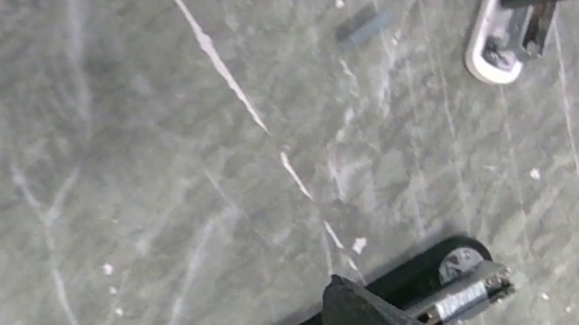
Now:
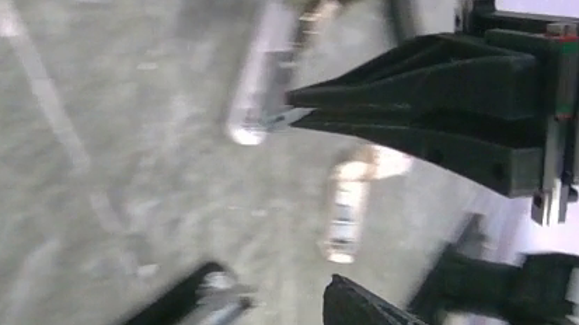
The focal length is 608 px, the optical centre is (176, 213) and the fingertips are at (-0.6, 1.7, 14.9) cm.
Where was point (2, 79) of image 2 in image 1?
[157, 40]
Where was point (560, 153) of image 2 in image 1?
out of view
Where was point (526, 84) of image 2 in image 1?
out of view
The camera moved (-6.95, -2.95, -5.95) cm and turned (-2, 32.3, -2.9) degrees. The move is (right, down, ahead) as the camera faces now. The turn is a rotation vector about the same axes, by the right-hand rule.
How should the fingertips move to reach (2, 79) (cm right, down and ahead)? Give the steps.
Same point in image 1: (157, 40)
Lens distortion: small
Corrected for the turn = (157, 40) rotated by (2, -32.3, 2.9) degrees = (-225, -33)
Parallax in x = -225 - 2 = -227 px
Pixels from centre = -225 - 176 = -401 px
Depth = (focal length * move right - pixels from centre * move ahead) / parallax = (608 * (-6.95) - (-401) * (-5.95)) / (-227) = (-4225.6 - 2385.95) / (-227) = -6611.55 / (-227) = 29.1 cm
Right of the camera = (x - centre x) * depth / focal length = (2 - 176) * 29.1 / 608 = -8.3 cm
Down from the camera = (y - centre y) * depth / focal length = (79 - 213) * 29.1 / 608 = -6.4 cm
Offset = (right, down, depth) - fingertips = (-8.3, -6.4, 29.1) - (-0.6, 1.7, 14.9) = (-7.7, -8.1, 14.2) cm
Would the fingertips close on that exact spot? no
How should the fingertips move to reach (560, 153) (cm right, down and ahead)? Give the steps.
Same point in image 1: out of view, so can't triangulate
Depth by eye ~ 23.1 cm
Right of the camera ~ 14.8 cm
Down from the camera ~ -2.3 cm
Offset = (right, down, depth) - fingertips = (14.8, -2.3, 23.1) - (-0.6, 1.7, 14.9) = (15.4, -4.0, 8.2) cm
Would the fingertips close on that exact spot? no
